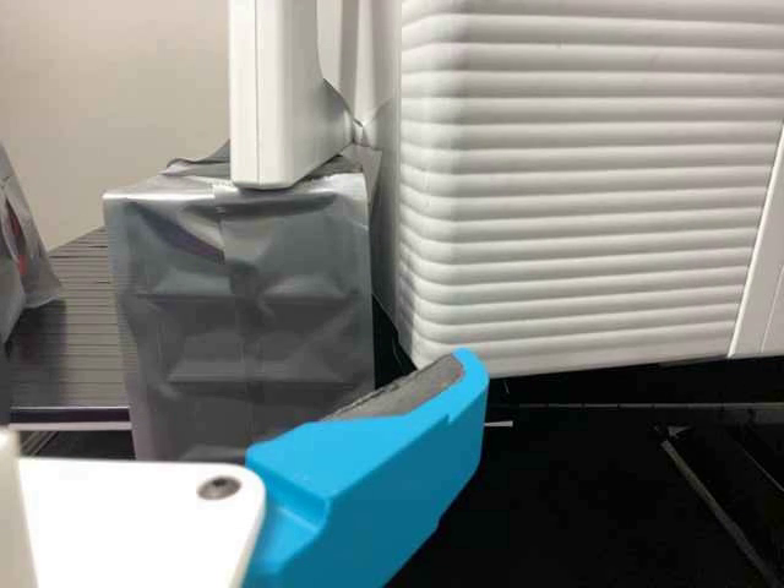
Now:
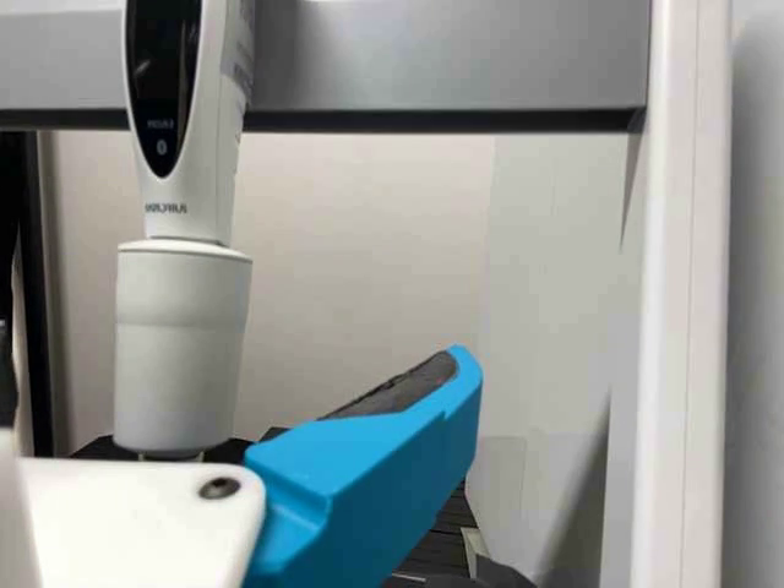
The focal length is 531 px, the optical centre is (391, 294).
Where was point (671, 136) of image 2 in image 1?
out of view
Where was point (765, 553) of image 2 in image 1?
out of view
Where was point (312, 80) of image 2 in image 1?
out of view
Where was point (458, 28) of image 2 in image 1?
out of view
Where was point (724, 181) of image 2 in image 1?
out of view
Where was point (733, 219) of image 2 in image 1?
out of view
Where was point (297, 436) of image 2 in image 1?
on the gripper
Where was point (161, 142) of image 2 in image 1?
out of view
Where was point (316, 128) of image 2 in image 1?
out of view
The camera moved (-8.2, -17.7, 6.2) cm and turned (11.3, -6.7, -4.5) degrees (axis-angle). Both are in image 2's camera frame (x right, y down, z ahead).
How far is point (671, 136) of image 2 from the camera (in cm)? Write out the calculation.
Match in image 1: out of view, so can't triangulate
Depth ≈ 14.7 cm
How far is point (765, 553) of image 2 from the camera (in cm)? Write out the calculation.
Match in image 1: out of view, so can't triangulate
Depth ≈ 16.3 cm
